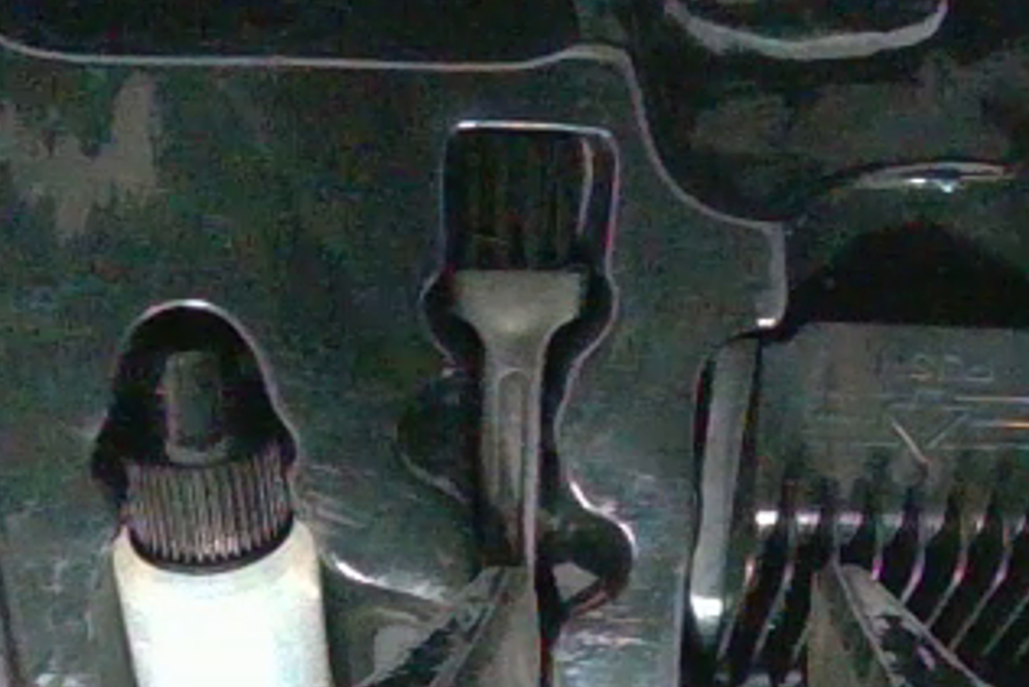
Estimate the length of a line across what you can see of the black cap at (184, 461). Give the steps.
Physical size ≈ 1.6 cm
Opposite edges: (118, 472), (286, 446)
Size in pixels = √((286 - 118)² + (472 - 446)²) = 170 px
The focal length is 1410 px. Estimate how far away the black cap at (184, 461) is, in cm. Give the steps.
Depth = focal length × physical size / size in pixels = 1410 × 1.6 / 170 = 13.3 cm
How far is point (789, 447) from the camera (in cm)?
15.1
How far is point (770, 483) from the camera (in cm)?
15.2
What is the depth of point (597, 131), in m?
0.122
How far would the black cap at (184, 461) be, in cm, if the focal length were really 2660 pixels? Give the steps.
Depth = focal length × physical size / size in pixels = 2660 × 1.6 / 170 = 25.0 cm
